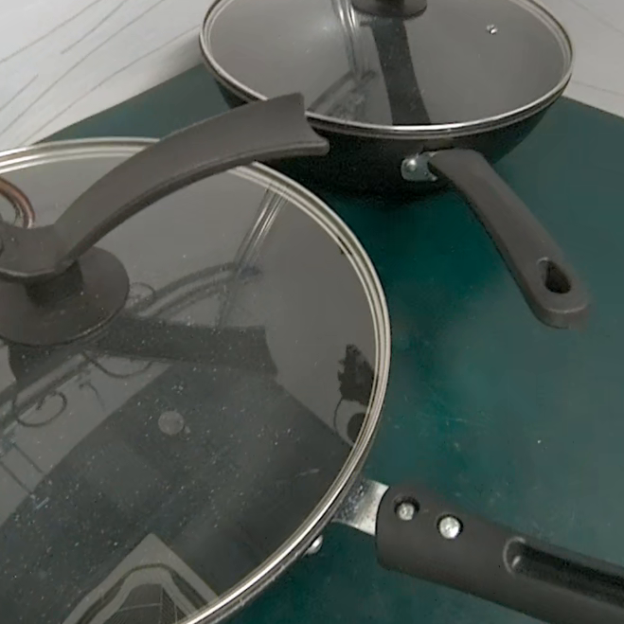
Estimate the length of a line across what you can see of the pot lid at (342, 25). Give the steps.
Physical size ≈ 28.9 cm
Edges: (215, 2), (570, 67)
Size in pixels = √((570 - 215)² + (67 - 2)²) = 361 px
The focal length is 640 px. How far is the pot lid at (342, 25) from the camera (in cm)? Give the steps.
Distance from the camera = focal length · physical size / size in pixels = 640 · 28.9 / 361 = 51.2 cm
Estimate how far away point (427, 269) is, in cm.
47.2
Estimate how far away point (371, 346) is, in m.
0.305
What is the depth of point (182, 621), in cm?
21.9
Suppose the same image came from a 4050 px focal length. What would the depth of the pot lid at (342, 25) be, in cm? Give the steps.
Distance from the camera = focal length · physical size / size in pixels = 4050 · 28.9 / 361 = 324.2 cm
